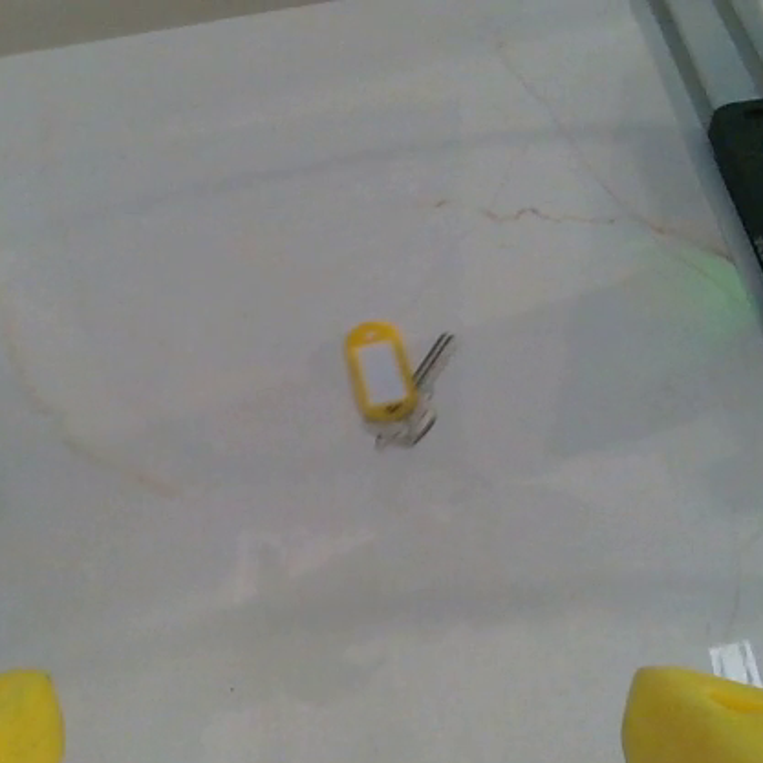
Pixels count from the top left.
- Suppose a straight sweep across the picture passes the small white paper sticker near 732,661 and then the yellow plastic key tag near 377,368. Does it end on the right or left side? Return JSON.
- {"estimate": "left"}
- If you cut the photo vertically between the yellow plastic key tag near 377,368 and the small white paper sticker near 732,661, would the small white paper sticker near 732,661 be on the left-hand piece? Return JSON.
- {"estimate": "no"}
